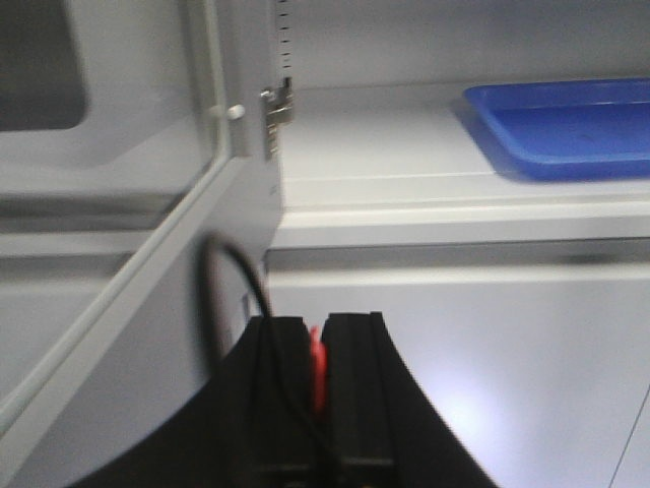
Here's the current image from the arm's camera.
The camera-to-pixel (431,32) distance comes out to eight hundred five millimetres.
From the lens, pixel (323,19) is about seven hundred ninety-seven millimetres away.
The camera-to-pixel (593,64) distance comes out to eight hundred twenty-six millimetres.
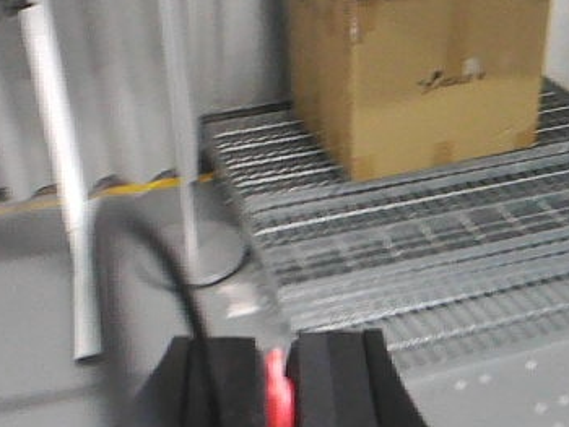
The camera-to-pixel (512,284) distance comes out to one thousand eight hundred fifteen millimetres.
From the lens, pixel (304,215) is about one thousand eight hundred forty-seven millimetres away.
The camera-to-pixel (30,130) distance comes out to two thousand one hundred forty-two millimetres.
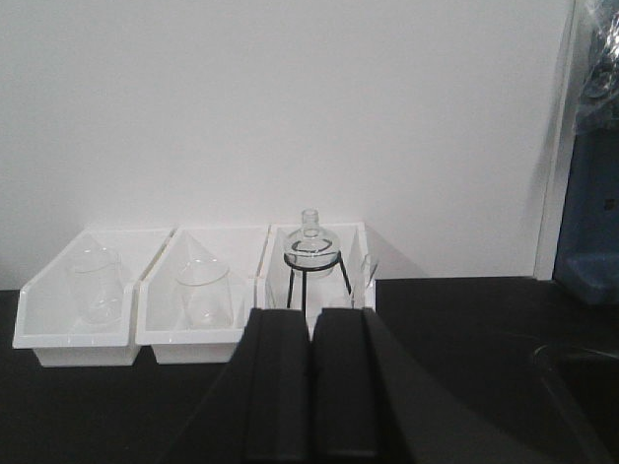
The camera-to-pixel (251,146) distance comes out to seven hundred sixty-one millimetres.
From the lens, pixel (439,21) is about six hundred seventy-six millimetres away.
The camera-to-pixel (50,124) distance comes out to seven hundred fifty-four millimetres.
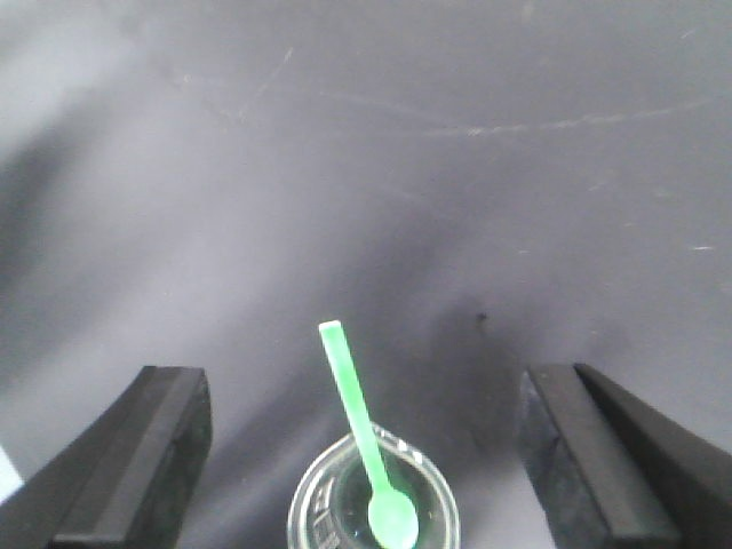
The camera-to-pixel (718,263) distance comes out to two hundred thirty-five millimetres.
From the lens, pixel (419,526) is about one hundred ninety-one millimetres away.
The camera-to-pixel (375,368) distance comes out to two hundred thirty-three millimetres.
